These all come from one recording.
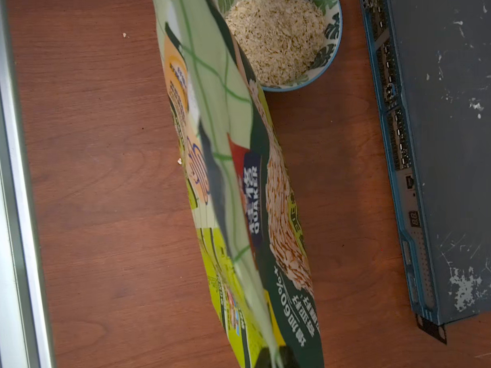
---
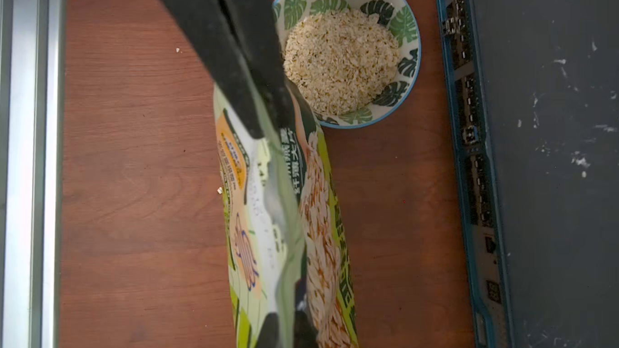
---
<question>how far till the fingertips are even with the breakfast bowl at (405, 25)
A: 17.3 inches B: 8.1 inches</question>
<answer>B</answer>
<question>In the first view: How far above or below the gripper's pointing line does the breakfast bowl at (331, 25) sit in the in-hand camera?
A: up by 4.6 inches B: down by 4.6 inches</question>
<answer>A</answer>
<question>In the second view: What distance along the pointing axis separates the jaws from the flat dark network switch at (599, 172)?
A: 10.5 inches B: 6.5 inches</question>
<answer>B</answer>
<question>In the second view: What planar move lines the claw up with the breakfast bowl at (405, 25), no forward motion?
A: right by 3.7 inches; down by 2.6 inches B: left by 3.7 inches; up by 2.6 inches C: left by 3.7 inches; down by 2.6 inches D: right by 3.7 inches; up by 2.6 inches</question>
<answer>D</answer>
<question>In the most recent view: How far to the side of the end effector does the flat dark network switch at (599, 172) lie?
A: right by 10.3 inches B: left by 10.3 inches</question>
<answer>A</answer>
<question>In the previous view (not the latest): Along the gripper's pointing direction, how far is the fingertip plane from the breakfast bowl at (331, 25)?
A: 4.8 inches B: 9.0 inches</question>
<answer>B</answer>
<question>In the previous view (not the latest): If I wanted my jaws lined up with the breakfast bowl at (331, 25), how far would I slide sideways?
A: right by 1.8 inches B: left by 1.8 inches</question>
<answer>A</answer>
